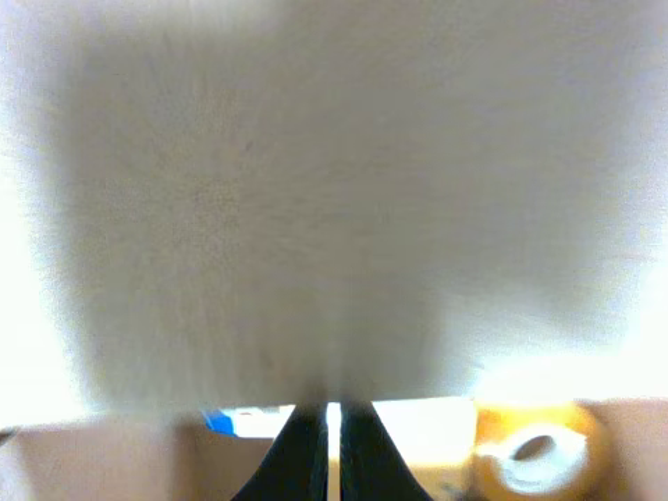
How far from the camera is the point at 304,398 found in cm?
8.4

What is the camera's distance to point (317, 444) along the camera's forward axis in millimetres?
70

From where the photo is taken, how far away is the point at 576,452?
190mm

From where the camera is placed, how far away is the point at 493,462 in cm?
19.1

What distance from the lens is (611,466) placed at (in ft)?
0.621

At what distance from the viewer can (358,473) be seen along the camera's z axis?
2.41 inches

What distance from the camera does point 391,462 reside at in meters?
0.063

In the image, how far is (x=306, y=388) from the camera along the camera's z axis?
0.083 m
